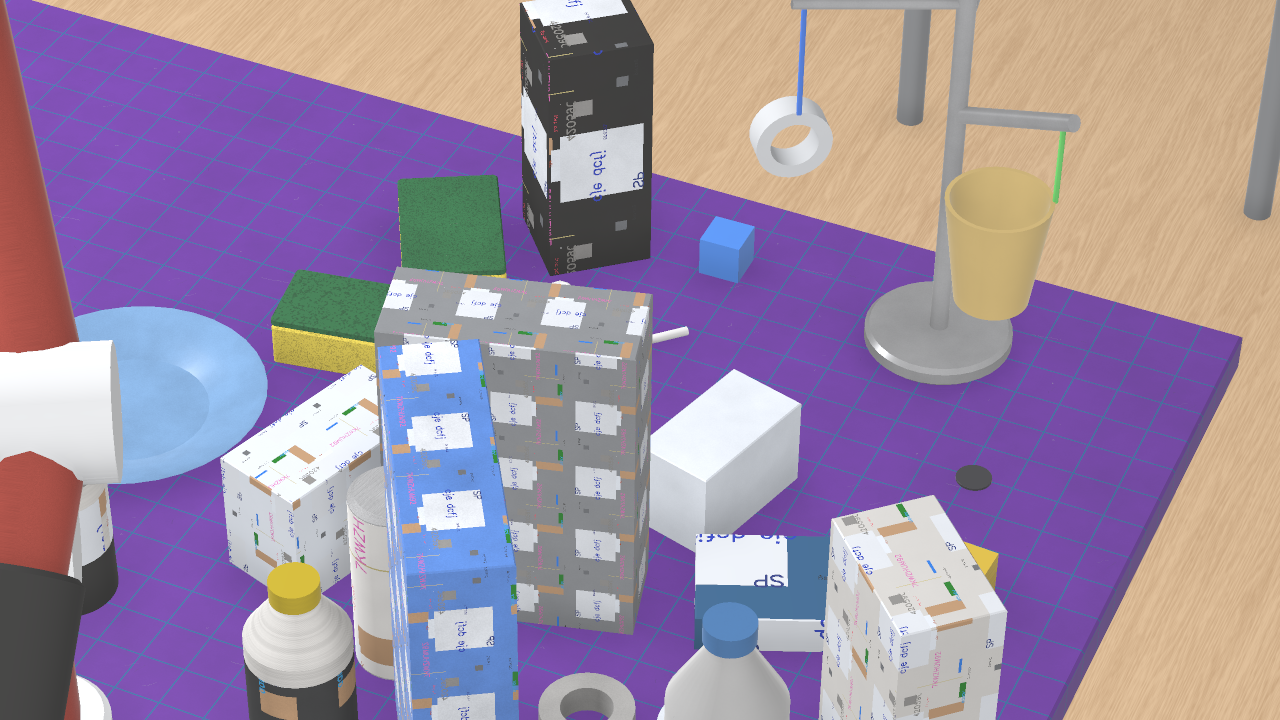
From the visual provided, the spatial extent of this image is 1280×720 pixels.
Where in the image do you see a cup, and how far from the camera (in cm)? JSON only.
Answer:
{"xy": [996, 239], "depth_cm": 211.0}

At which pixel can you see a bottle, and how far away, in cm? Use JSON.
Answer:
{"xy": [299, 651], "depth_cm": 190.7}

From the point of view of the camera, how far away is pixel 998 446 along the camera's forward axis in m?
2.207

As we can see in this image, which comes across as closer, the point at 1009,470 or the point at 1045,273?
the point at 1009,470

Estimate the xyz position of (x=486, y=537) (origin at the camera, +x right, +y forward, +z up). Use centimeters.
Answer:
(-7.9, 172.8, -9.1)

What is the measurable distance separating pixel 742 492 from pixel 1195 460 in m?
1.111

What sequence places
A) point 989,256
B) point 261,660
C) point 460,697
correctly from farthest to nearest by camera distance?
point 989,256, point 261,660, point 460,697

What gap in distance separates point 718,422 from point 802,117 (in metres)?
0.203

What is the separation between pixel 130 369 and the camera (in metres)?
2.251

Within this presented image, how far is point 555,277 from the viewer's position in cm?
233.9

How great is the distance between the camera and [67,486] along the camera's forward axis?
1.478 metres

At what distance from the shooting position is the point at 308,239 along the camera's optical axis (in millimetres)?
2370

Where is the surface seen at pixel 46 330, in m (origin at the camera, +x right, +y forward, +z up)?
(-0.263, 1.491, 0.013)

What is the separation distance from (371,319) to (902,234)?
49.08 inches

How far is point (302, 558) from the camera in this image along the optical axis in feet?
6.754

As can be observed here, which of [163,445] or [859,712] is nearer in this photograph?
[859,712]

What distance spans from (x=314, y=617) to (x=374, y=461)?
0.185 m

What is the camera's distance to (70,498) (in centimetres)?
148.0

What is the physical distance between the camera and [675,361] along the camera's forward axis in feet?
7.449
